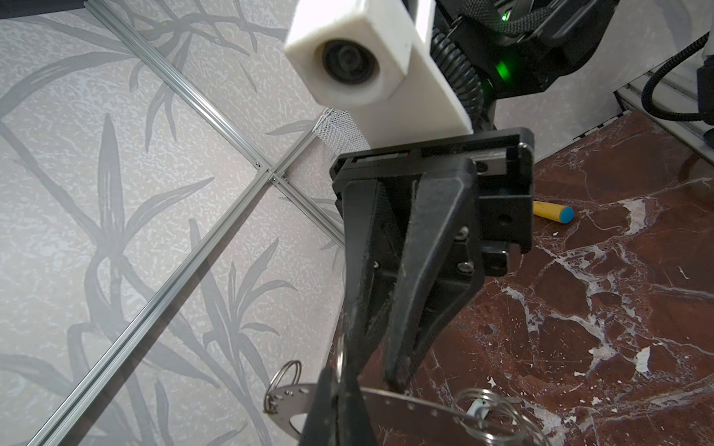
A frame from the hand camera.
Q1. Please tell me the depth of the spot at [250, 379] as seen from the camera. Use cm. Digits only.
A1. 59

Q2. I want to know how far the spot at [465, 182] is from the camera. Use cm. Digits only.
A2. 12

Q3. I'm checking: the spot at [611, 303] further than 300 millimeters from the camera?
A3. yes

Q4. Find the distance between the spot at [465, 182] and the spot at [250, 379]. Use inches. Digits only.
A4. 25

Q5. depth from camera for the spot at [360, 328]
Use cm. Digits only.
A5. 11

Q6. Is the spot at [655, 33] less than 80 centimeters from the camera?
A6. yes

